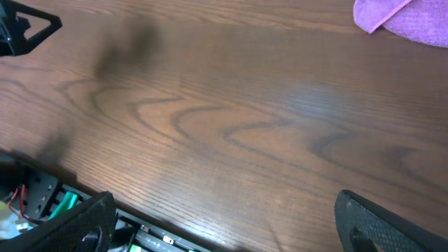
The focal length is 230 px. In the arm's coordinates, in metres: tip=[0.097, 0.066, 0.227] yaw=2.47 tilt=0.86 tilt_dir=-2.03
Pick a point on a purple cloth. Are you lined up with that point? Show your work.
Purple cloth: at (414, 18)
Where the gripper would land, going straight down: (265, 218)
Gap right in the image ≈ 0.238 m
Gap up in the image ≈ 0.271 m
Image right, in the arm's axes = (cos(yaw), sin(yaw)) = (cos(2.47), sin(2.47)) = (-0.783, 0.622)
Image up, in the arm's axes = (-sin(yaw), cos(yaw)) = (-0.622, -0.783)
Move = gap right · image right + gap up · image up = 0.238 · (-0.783, 0.622) + 0.271 · (-0.622, -0.783) = (-0.355, -0.064) m
Goal = tip + move = (0.097, 0.066) + (-0.355, -0.064) = (-0.258, 0.002) m
Length of the move = √((-0.355)² + (-0.064)²) = 0.361 m
Lined up (within 0.02 m)? 0.361 ≥ 0.02, so no
